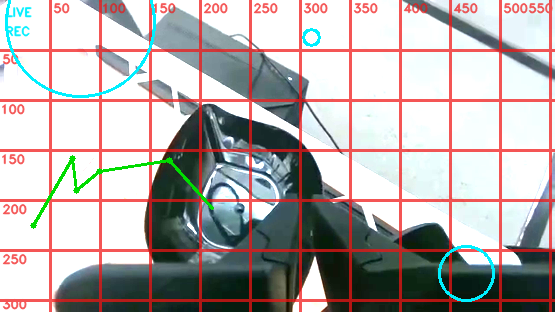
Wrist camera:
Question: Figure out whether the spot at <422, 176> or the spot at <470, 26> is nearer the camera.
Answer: the spot at <422, 176>

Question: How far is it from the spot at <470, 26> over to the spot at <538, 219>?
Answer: approximately 1.00 meters

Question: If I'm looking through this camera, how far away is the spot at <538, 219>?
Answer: approximately 1.18 meters

